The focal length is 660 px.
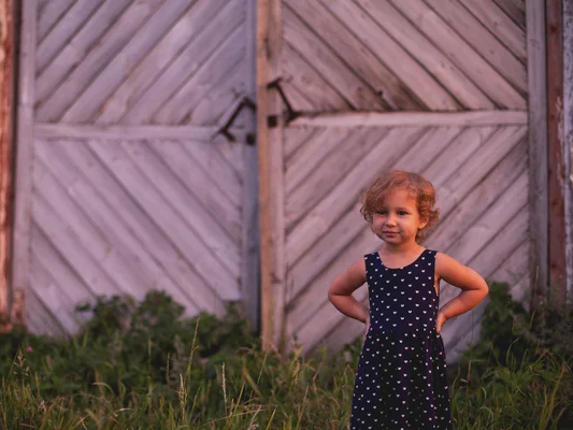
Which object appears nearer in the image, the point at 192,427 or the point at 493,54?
the point at 192,427

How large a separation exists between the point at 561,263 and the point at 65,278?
3.23 m

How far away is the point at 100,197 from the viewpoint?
444 cm

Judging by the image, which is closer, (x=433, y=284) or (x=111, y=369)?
(x=433, y=284)

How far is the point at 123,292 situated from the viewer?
4.40 m

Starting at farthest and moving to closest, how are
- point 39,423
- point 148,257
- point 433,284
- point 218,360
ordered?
point 148,257
point 218,360
point 39,423
point 433,284

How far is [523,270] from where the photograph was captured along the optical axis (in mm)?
4171

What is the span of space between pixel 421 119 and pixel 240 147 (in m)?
1.20

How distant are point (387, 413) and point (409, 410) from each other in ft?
0.24

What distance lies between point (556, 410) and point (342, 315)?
1521mm

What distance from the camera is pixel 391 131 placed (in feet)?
13.8

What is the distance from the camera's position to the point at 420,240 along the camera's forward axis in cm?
238

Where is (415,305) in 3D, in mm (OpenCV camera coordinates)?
(433, 305, 2215)

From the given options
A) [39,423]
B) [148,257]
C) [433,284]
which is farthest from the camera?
[148,257]

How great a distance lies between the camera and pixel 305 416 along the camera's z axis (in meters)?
3.05

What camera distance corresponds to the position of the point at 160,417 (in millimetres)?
2918

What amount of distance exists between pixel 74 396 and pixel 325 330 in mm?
1591

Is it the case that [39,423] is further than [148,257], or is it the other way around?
[148,257]

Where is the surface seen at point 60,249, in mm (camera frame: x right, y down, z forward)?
(-1543, 239, 4451)

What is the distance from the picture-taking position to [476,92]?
422 centimetres

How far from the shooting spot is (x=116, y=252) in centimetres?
442

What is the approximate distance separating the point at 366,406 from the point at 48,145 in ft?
10.3

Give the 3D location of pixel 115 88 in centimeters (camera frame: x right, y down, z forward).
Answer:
(-117, -86, 446)
